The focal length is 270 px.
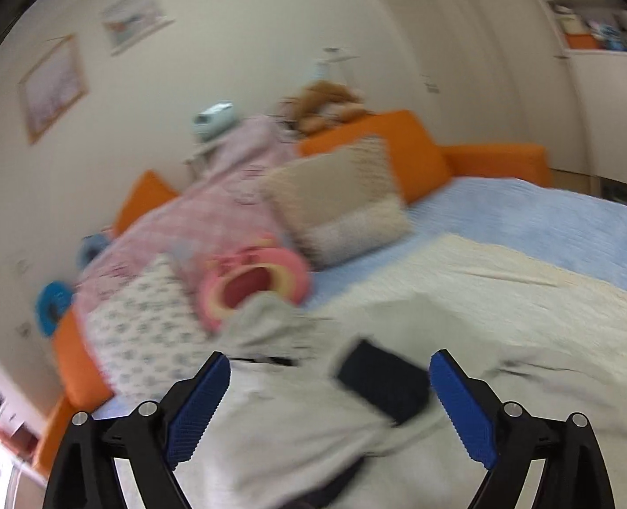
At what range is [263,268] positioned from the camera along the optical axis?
740 millimetres

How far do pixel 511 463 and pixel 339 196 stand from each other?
0.787 m

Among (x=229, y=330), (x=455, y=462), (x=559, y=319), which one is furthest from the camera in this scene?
(x=229, y=330)

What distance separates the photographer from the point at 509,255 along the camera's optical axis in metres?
0.482

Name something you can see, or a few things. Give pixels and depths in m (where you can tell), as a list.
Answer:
- black cuff (381, 386): 0.319 m
- orange headboard (395, 136): 0.983 m
- blue sheet (566, 214)

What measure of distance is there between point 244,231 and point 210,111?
0.556m

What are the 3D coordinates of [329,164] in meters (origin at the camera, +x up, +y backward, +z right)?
(0.275, -0.792, 0.048)

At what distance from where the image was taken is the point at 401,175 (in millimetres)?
970

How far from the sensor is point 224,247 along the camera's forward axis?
2.841 feet

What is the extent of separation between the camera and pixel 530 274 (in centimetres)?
39.9

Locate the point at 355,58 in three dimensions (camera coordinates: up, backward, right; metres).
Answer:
(1.066, -1.165, 0.207)

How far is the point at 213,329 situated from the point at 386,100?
1.367 m

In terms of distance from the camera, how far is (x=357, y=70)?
46.65 inches

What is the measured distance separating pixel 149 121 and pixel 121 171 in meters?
0.264

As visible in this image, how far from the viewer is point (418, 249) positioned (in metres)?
0.733

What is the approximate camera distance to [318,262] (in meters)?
0.893

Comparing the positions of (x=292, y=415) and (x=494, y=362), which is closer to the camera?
(x=494, y=362)

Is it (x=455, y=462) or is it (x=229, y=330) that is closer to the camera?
(x=455, y=462)
